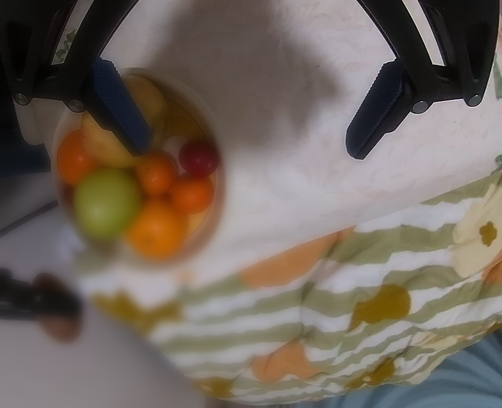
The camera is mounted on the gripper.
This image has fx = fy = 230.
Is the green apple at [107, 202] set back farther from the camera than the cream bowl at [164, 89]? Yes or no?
no
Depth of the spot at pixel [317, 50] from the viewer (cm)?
about 16.0 centimeters
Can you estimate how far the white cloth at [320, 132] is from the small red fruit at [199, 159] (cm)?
about 10.4 centimeters
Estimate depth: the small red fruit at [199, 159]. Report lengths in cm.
about 16.8 centimeters
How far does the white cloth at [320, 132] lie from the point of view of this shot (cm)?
about 18.8 centimeters
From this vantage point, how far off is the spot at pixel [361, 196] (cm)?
about 20.7 centimeters
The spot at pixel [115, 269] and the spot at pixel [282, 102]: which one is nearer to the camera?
the spot at pixel [282, 102]
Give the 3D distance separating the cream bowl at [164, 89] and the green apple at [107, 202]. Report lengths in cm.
about 9.6 centimeters
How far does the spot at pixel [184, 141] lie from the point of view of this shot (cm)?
about 19.2 centimeters
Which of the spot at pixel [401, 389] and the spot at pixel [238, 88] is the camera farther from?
the spot at pixel [401, 389]
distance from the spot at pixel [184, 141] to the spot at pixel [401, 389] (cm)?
about 140.0 centimeters
